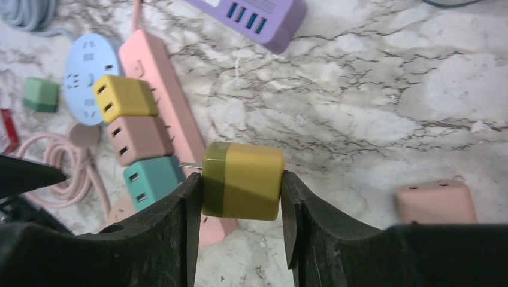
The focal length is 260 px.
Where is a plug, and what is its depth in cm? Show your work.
Position in the image: (136, 133)
Endpoints: (112, 144), (165, 130)
Span in the image = √((165 - 112)² + (144 - 130)²) = 55 px
True span ≈ 4.7 cm
Depth = focal length · true span / span in the image = 260 · 4.7 / 55 = 22.2 cm
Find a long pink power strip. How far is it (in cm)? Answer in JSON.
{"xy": [145, 61], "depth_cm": 26.3}
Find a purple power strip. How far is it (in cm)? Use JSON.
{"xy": [267, 20], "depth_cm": 20.0}
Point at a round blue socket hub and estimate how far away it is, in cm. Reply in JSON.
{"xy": [92, 58], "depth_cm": 29.9}
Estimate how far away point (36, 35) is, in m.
0.395
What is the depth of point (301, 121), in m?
0.224
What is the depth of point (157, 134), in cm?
23.9
